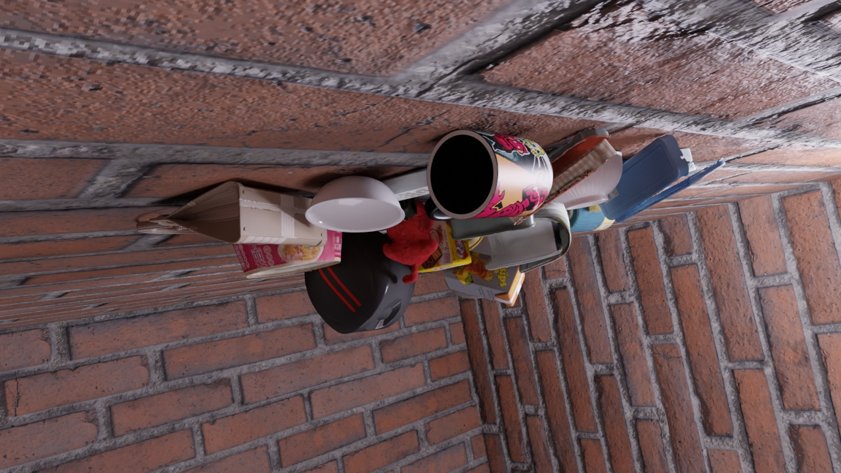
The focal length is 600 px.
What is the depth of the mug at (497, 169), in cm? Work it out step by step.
Endpoints: (426, 174), (553, 174)
Real size ≈ 12.5 cm
Size in pixels = 553 - 426 = 127 px
Depth = focal length · real size / size in pixels = 600 · 12.5 / 127 = 59.1 cm
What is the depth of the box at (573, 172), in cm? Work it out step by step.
Endpoints: (607, 131), (540, 208)
Real size ≈ 12.2 cm
Size in pixels = √((607 - 540)² + (208 - 131)²) = 102 px
Depth = focal length · real size / size in pixels = 600 · 12.2 / 102 = 71.8 cm
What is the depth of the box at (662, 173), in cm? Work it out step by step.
Endpoints: (616, 222), (722, 159)
Real size ≈ 17.2 cm
Size in pixels = √((722 - 616)² + (222 - 159)²) = 123 px
Depth = focal length · real size / size in pixels = 600 · 17.2 / 123 = 83.9 cm
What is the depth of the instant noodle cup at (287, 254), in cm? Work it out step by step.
Endpoints: (239, 262), (341, 247)
Real size ≈ 15.0 cm
Size in pixels = √((341 - 239)² + (262 - 247)²) = 103 px
Depth = focal length · real size / size in pixels = 600 · 15.0 / 103 = 87.4 cm
